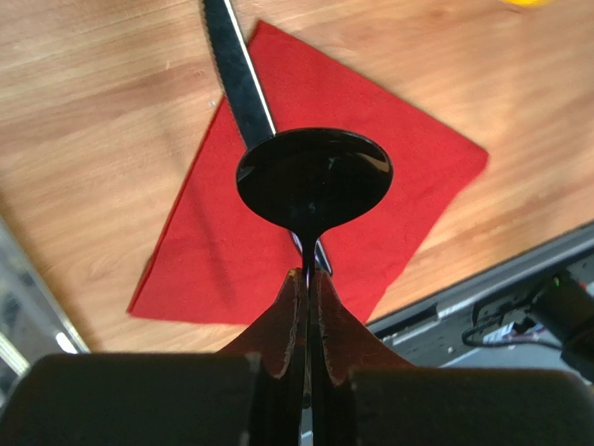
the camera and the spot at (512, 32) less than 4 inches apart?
No.
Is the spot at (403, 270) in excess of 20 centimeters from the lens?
Yes.
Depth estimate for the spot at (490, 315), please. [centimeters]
Roughly 45.3 centimeters.
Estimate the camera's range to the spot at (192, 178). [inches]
It's about 8.8 inches away.
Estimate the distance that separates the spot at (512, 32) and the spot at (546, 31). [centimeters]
About 2.8 centimeters.
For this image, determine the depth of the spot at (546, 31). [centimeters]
Roughly 25.0 centimeters.
